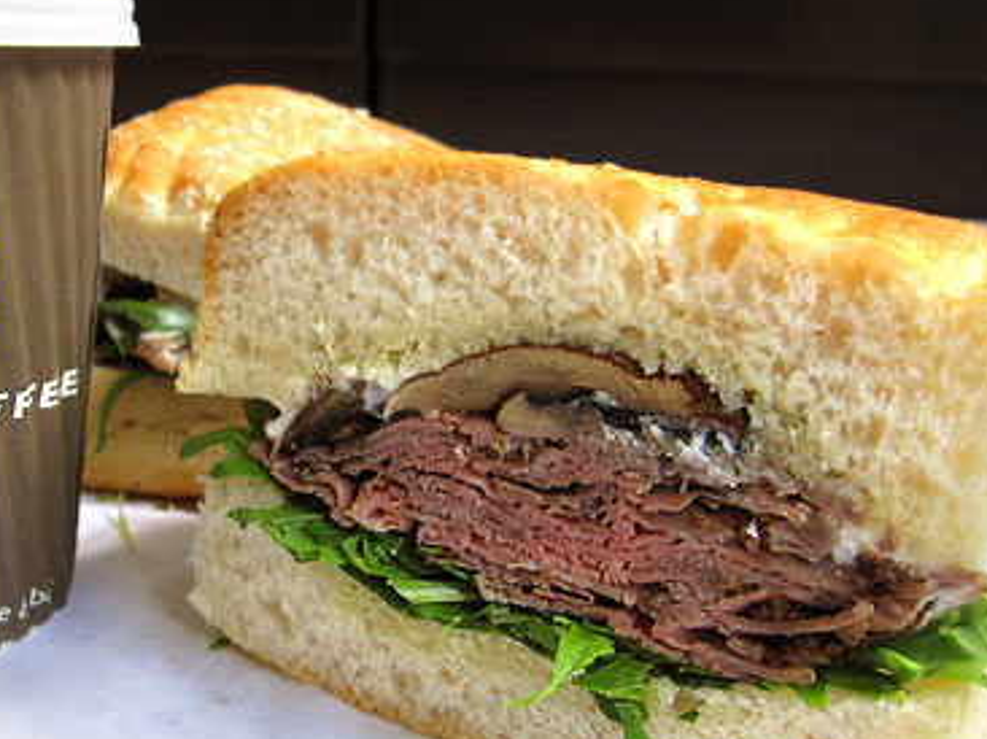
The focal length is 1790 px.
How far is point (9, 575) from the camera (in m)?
0.261
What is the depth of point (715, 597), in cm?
23.2
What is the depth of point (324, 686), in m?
0.262
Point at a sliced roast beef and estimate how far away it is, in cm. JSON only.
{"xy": [621, 527], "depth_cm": 23.6}
